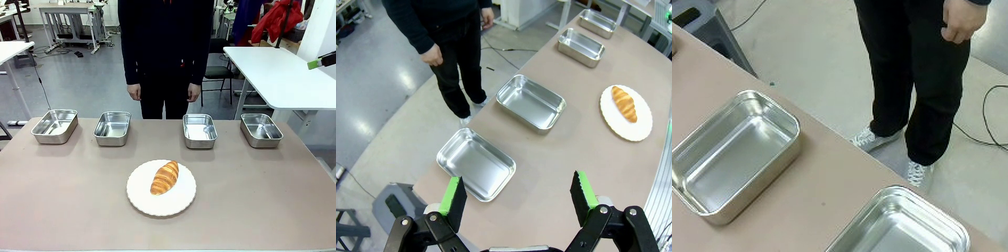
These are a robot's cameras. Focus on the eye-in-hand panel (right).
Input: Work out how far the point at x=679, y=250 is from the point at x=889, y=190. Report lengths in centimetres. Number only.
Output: 29.5
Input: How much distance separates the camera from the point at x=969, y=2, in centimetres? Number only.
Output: 71.1
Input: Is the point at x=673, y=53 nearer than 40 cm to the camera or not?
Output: No.
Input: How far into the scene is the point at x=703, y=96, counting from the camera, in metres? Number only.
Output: 0.674
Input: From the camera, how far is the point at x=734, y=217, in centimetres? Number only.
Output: 52.5
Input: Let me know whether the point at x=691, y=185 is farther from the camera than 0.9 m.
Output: No.
